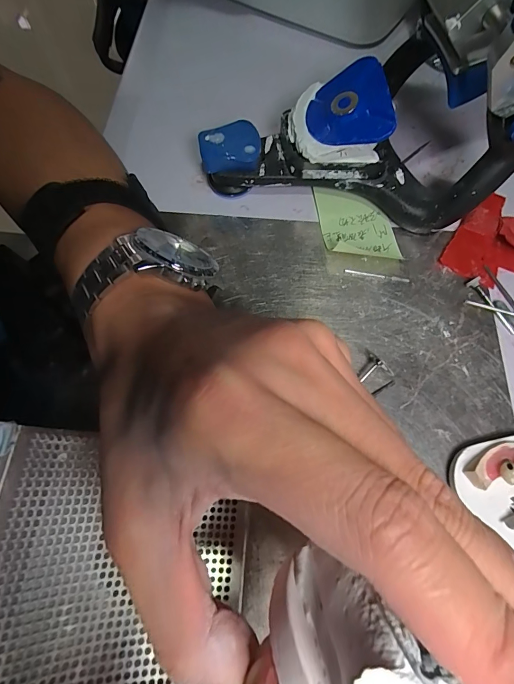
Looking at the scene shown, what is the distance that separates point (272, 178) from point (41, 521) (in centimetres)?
22.1

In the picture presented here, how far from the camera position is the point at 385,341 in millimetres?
231

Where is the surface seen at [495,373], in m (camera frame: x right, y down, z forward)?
(0.147, 0.018, 0.224)

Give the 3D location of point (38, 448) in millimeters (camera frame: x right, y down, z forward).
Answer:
(-89, 42, 168)

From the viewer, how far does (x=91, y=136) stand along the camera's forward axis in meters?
0.233

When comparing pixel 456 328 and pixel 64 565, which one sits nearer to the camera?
pixel 64 565

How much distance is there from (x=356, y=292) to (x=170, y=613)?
0.618 ft

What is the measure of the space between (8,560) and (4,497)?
0.023 meters

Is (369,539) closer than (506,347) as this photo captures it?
Yes

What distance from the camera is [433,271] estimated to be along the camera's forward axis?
9.56 inches

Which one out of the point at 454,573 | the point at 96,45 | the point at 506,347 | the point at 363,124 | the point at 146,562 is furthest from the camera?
the point at 96,45

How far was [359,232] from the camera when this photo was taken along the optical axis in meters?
0.253

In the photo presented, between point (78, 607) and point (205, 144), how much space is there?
24.9 centimetres

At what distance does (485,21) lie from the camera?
0.145 meters

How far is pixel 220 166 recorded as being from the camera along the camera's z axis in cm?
23.7

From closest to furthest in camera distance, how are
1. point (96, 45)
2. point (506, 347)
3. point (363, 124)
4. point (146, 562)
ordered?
point (146, 562) → point (363, 124) → point (506, 347) → point (96, 45)

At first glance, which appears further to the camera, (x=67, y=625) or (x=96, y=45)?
(x=96, y=45)

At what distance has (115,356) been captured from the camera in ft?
0.460

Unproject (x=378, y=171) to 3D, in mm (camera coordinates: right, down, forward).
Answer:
(82, -115, 231)

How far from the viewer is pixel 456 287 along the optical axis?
9.42 inches

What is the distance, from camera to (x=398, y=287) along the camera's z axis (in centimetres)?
24.0

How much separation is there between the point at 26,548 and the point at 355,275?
214mm

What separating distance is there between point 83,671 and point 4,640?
0.115ft
